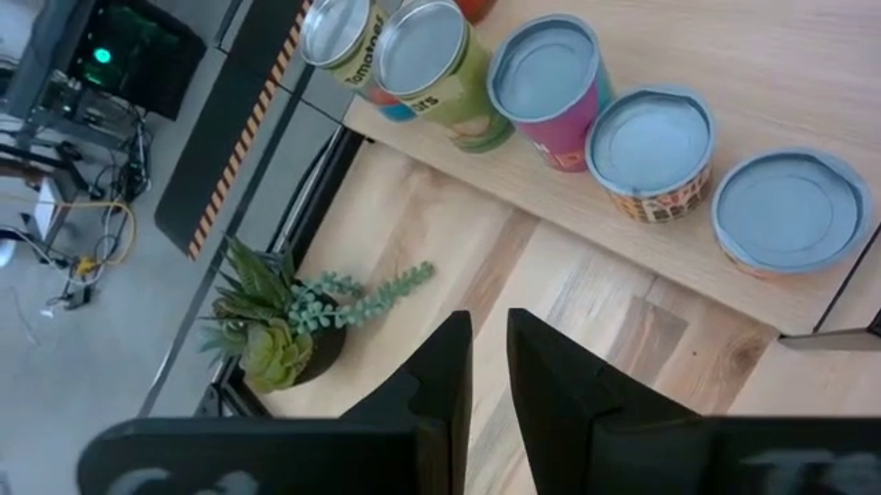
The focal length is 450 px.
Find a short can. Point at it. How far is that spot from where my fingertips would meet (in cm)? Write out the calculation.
Where the fingertips would meet: at (486, 330), depth ≈ 11.0 cm
Short can: at (653, 132), depth ≈ 24.2 cm
Forward = object depth − fingertip depth = 24.2 − 11.0 = 13.2 cm
Right of the fingertips ≈ 10.4 cm
Down from the fingertips ≈ -8.4 cm
Straight-line distance = √(forward² + right² + down²) = √(13.2² + 10.4² + (-8.4)²) = 18.8 cm
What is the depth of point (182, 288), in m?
2.147
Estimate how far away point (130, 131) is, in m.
2.584
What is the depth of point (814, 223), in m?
0.219
